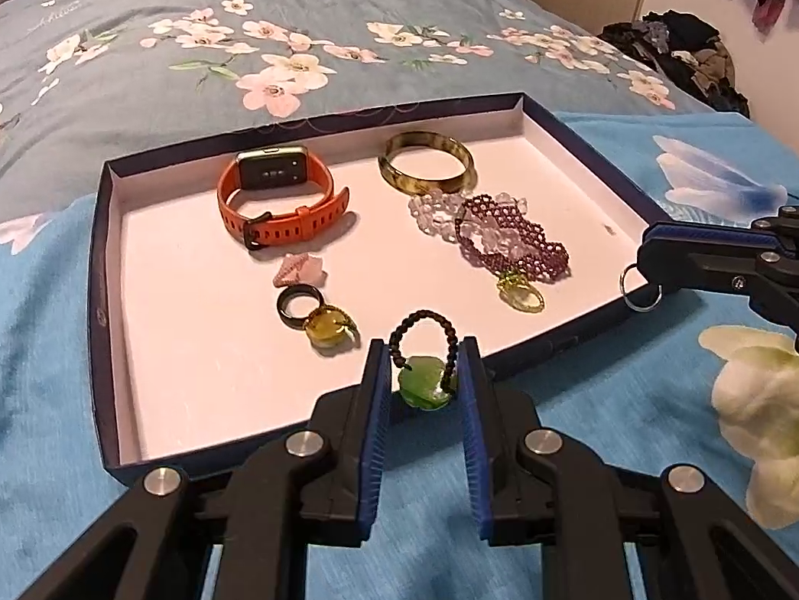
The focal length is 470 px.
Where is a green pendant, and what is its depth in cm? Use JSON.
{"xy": [421, 373], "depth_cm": 12.5}
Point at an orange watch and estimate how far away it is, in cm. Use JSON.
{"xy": [272, 166], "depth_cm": 26.0}
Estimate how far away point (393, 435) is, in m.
0.173
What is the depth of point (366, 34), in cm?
78.8
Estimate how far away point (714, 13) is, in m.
1.404
